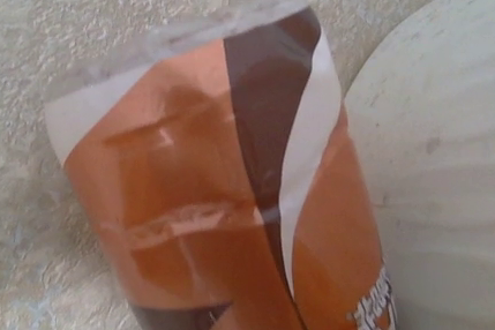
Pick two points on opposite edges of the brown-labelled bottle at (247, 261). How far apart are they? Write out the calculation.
Actual size ~ 5.2 cm
Edges: (125, 294), (376, 228)
Size in pixels = sqrt((376 - 125)**2 + (294 - 228)**2) = 260 px
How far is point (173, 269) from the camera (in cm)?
8.0
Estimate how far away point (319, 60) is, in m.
0.076
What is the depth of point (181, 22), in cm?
13.6
